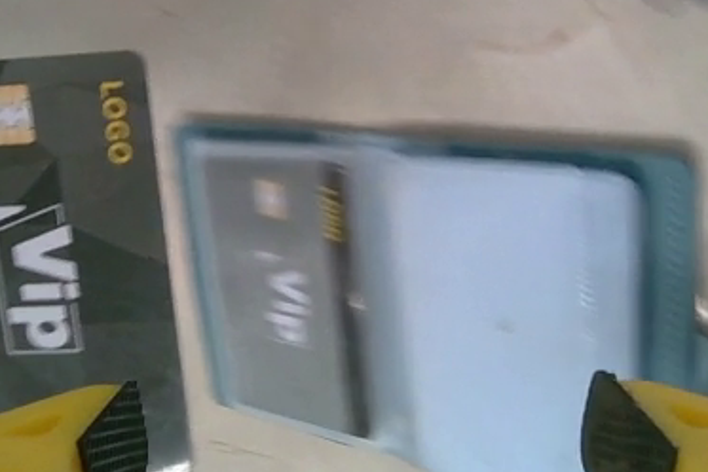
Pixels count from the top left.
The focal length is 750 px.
**Question:** Is the black card at x=21, y=158 beyond where the jaws end up after a 4 inches advance along their pointing direction?
(A) No
(B) Yes
**Answer:** (A) No

**Question:** I need to line up with the black card at x=21, y=158. How far sideways?
(A) left 2.5 inches
(B) right 2.5 inches
**Answer:** (A) left 2.5 inches

**Question:** Robot, how far up or down in your own frame do you need to shift to line up with the black card at x=21, y=158?
**Answer:** Up 0.3 inches

